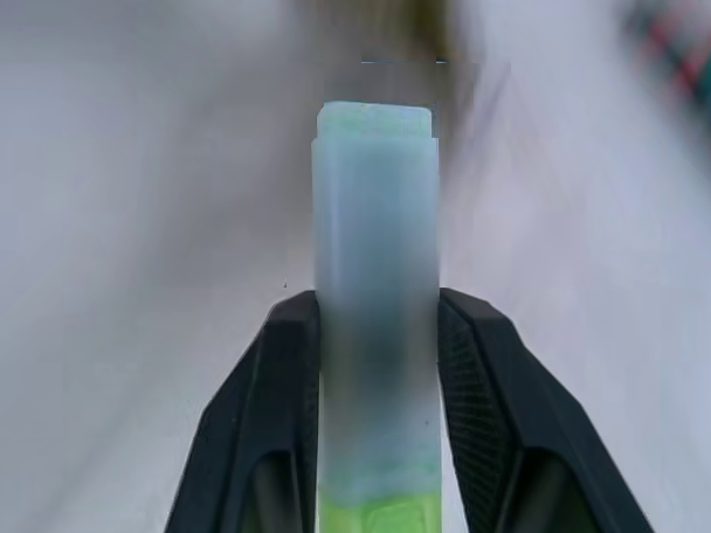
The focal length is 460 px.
Guess how far the pale blue-green marker at (x=375, y=281) is from the lens. (in centimetres) 8.9
Guess how far the surface at (x=325, y=502) is from the lens. (in centimetres) 9.1
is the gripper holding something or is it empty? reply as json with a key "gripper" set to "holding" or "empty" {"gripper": "holding"}
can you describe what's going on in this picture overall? two black gripper fingers are holding a pale blue-green, stick-like object with a bright lime green section at the bottom. behind it is a blurry whitish surface, with a brownish smear at the top and something dark with bits of red in the top right corner.
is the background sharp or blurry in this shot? the background is quite blurry, with smeared shapes near the top.
The surface at (x=407, y=322) or the surface at (x=524, y=419), farther from camera? surface at (x=407, y=322)
